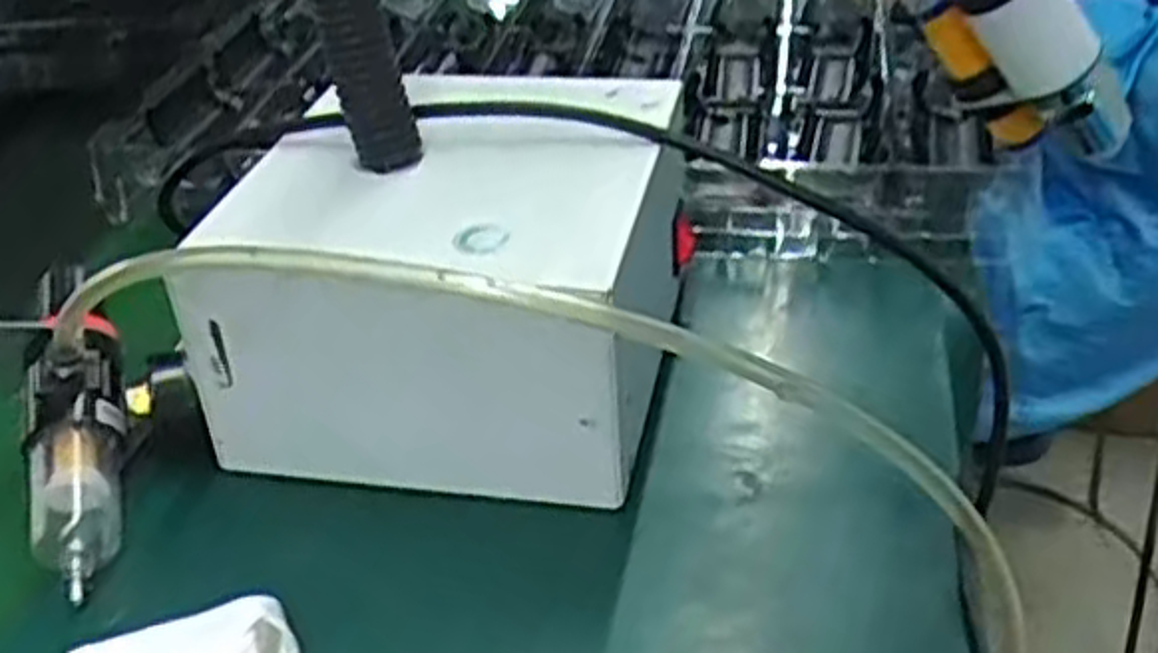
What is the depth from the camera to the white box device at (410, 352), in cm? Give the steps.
Edge pixels: (168, 298), (678, 298)
Physical size parallel to the image plane ≈ 22.0 cm
Size in the image = 678 − 168 = 510 px
Focal length ≈ 1180 px
Distance = focal length × physical size / size in the image = 1180 × 22.0 / 510 = 50.9 cm
